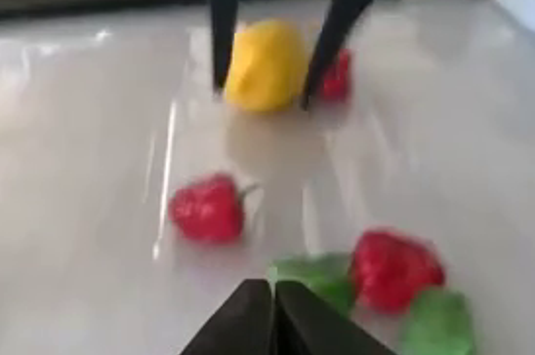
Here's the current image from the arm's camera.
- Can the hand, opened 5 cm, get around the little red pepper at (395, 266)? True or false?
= true
